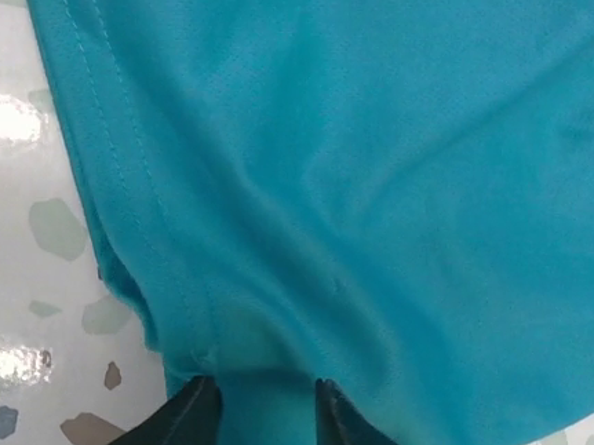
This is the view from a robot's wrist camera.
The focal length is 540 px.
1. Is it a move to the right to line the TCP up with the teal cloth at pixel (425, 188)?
yes
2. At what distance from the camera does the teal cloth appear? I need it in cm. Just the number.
17.7
